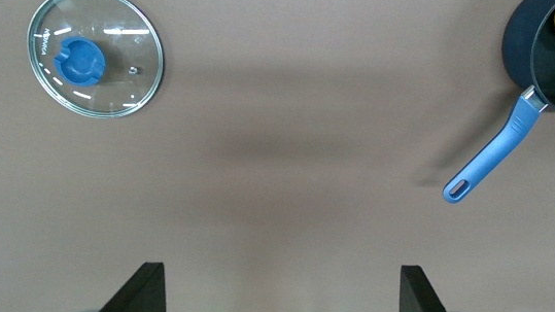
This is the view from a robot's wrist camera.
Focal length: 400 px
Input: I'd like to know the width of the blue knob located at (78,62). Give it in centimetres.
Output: About 5.4 cm across.
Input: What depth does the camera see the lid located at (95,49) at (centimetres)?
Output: Depth: 47.6 cm.
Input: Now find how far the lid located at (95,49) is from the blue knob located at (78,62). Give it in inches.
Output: Estimated: 1.1 in.
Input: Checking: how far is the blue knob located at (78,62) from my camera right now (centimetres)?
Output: About 48.2 cm from the camera.
